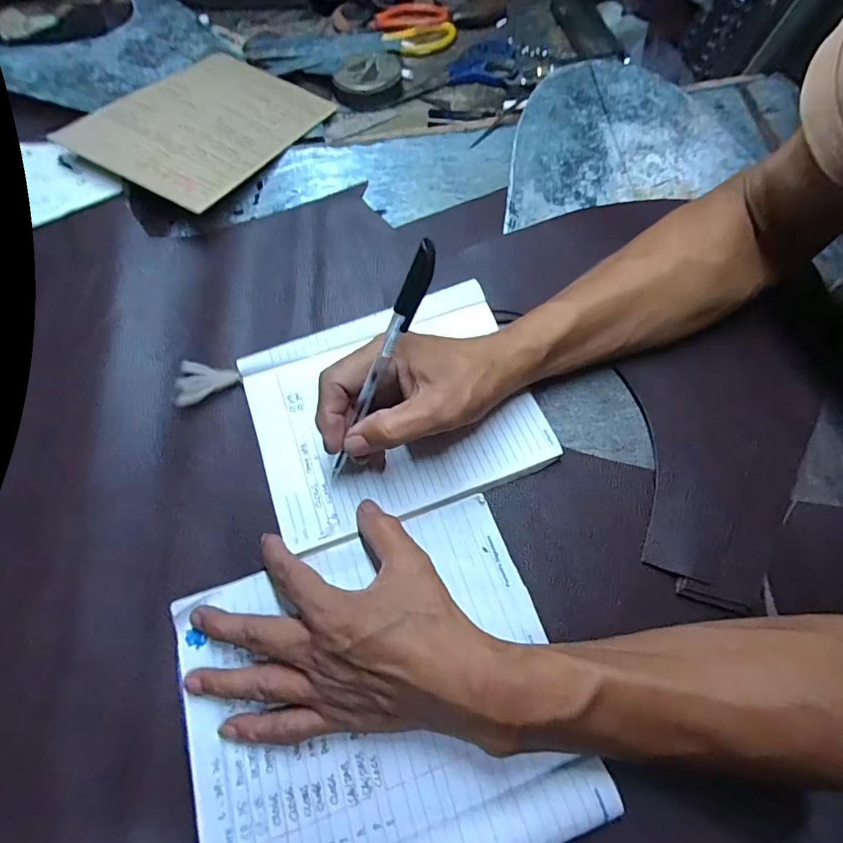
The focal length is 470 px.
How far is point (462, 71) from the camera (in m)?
0.544
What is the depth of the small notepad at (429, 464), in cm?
34.1
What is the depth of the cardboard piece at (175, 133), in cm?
45.6
